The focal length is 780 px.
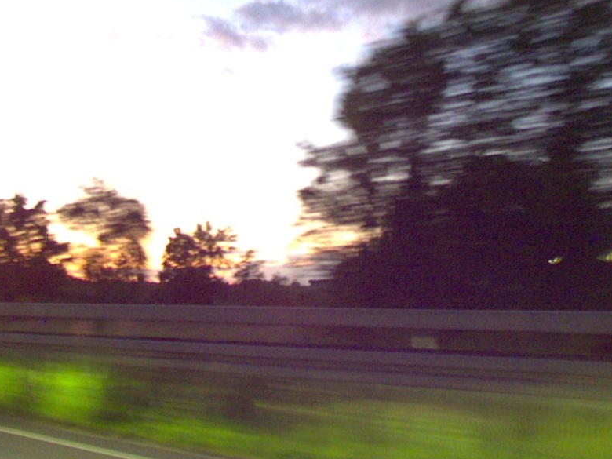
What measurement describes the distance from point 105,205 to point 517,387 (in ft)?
94.2

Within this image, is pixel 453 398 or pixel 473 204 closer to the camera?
pixel 453 398

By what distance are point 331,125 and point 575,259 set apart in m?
9.16

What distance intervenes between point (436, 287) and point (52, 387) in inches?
626

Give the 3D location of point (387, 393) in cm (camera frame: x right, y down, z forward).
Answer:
(89, 173, 845)

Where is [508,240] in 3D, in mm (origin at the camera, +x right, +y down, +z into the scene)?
(5604, 307, 21970)

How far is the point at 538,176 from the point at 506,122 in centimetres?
154

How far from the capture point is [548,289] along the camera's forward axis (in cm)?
2095

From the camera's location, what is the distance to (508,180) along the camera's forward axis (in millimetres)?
20622

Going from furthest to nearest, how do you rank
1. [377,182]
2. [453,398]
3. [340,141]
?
[340,141] → [377,182] → [453,398]

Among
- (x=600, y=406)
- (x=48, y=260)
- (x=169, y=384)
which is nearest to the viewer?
(x=600, y=406)

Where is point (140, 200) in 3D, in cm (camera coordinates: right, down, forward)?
(-725, -121, 3402)

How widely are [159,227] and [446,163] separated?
16.4 meters

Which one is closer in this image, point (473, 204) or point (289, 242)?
point (473, 204)

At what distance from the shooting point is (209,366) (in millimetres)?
8597

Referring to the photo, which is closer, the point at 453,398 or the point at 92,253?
the point at 453,398

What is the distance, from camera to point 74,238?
34753mm

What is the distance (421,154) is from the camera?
23.8 meters

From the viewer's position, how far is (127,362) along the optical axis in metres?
9.18

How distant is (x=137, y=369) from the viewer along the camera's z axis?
900 cm

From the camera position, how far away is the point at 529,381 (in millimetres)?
6774

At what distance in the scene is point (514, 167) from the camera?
68.7 feet

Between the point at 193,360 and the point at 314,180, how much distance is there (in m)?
18.0
